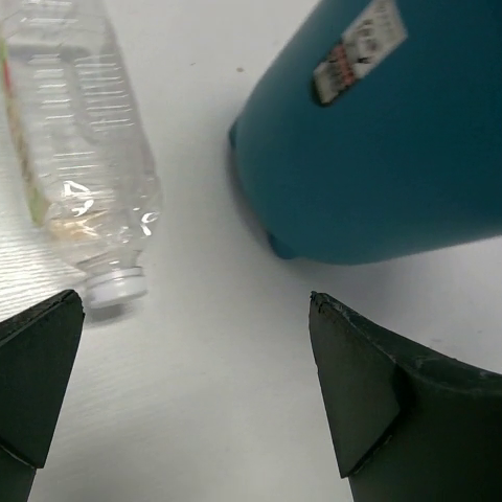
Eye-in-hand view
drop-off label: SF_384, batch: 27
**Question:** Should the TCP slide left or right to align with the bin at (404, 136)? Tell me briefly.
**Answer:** Looks like right.

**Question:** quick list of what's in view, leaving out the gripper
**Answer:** clear plastic bottle, teal container, pale surface

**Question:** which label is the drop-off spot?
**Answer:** SF_384

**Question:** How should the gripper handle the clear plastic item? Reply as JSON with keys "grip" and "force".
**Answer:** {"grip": "close the fingers across the sides of the body", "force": "light, the thin plastic can crush"}

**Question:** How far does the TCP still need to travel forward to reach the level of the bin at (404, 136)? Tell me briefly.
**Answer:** 104 mm in the pointing direction.

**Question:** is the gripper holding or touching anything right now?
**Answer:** nothing held, fingers are open

